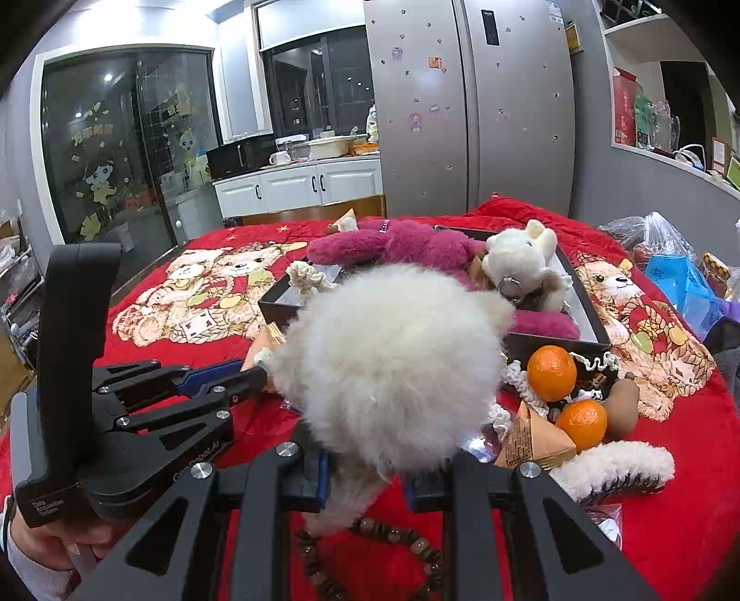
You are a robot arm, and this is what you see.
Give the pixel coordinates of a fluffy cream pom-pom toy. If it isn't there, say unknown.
[393, 365]
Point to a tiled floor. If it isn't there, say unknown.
unknown
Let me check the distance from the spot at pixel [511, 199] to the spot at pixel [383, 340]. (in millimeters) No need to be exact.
About 535 mm.
